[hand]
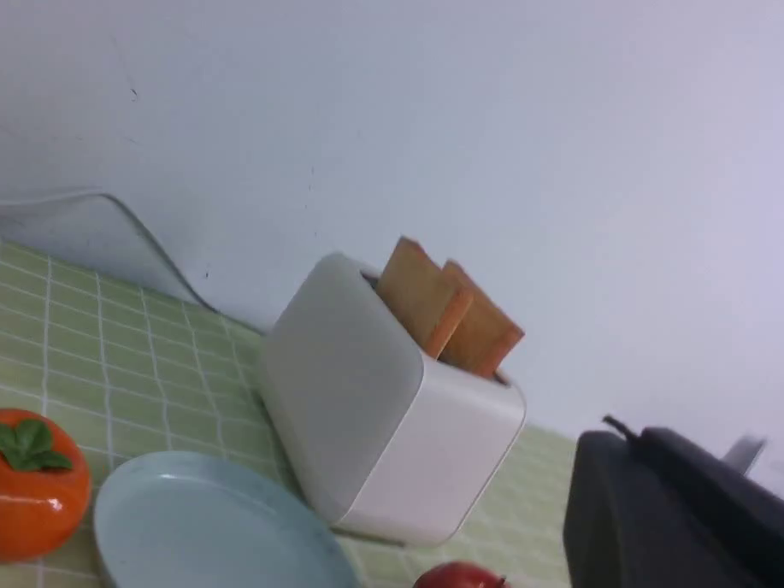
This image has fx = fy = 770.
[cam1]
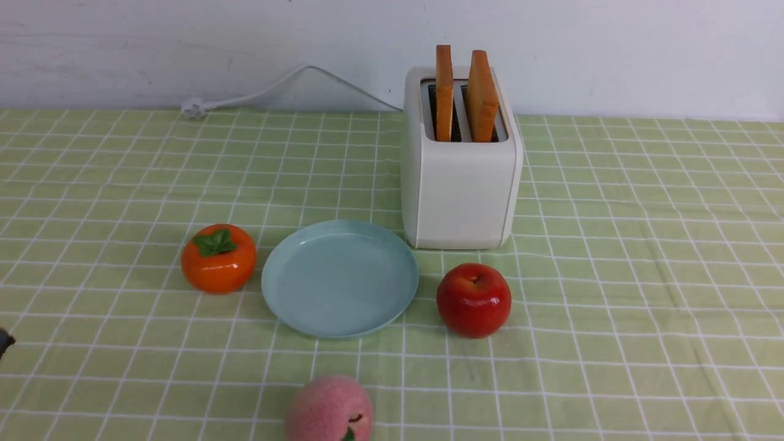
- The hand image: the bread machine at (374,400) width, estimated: 146mm
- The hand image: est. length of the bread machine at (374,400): 240mm
